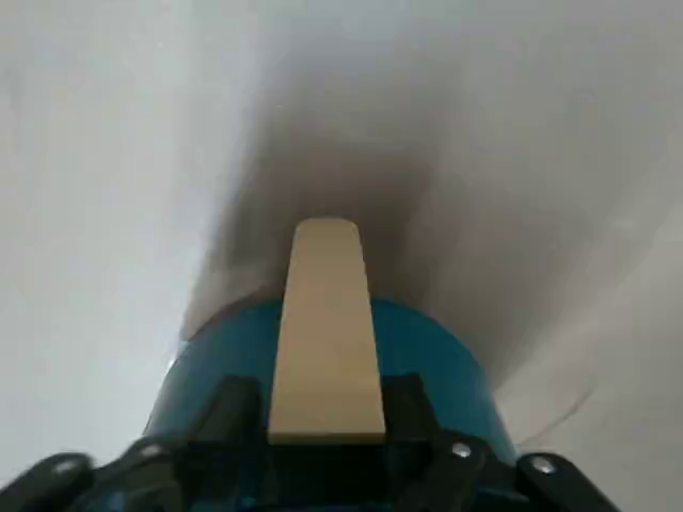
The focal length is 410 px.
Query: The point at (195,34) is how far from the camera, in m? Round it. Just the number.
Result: 0.18
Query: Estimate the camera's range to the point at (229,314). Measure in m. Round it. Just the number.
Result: 0.26
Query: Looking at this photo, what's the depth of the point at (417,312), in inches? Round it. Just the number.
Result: 10
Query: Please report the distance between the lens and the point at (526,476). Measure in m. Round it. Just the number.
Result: 0.09
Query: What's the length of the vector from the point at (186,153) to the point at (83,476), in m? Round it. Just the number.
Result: 0.16
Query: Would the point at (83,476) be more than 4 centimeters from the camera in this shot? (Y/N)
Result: Y
